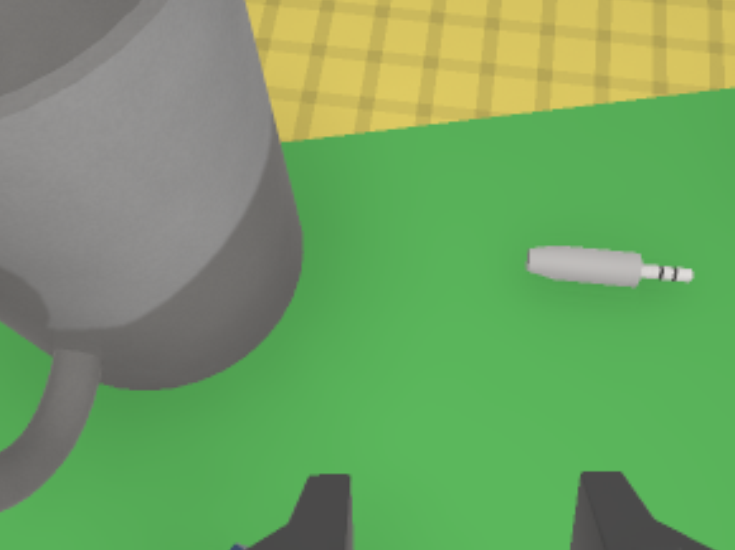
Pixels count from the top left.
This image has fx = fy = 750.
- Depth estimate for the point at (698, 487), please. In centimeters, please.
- 17.3 centimeters from the camera.
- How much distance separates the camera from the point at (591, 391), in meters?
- The camera is 0.182 meters from the point at (591, 391).
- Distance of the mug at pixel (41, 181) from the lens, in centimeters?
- It's roughly 10.0 centimeters from the lens.
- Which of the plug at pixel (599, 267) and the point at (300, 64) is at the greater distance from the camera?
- Probably the point at (300, 64).
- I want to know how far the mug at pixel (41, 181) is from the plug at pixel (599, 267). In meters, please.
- Around 0.133 meters, point to point.
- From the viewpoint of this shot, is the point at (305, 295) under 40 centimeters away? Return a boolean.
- True
